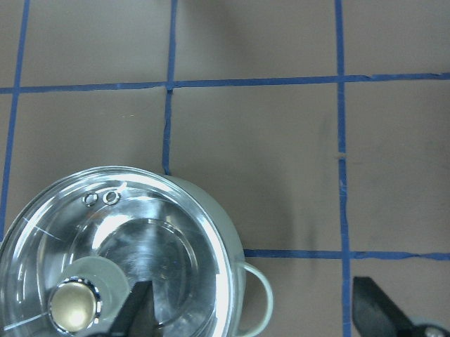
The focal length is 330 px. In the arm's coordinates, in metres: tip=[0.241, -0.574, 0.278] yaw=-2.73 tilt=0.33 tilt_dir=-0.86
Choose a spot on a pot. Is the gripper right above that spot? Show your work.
Pot: at (111, 229)
Where the gripper would land: (258, 253)
Gap right in the image ≈ -0.182 m
Gap up in the image ≈ 0.036 m
Image right, in the arm's axes = (cos(yaw), sin(yaw)) = (cos(-2.73), sin(-2.73)) = (-0.916, -0.400)
Image up, in the arm's axes = (-sin(yaw), cos(yaw)) = (0.400, -0.916)
Move = gap right × image right + gap up × image up = -0.182 × (-0.916, -0.400) + 0.036 × (0.400, -0.916) = (0.181, 0.040) m
Target = tip + move = (0.241, -0.574) + (0.181, 0.040) = (0.422, -0.534) m
Distance to move = √(0.181² + 0.040²) = 0.185 m
Lined up (within 0.02 m)? 0.185 ≥ 0.02, so no
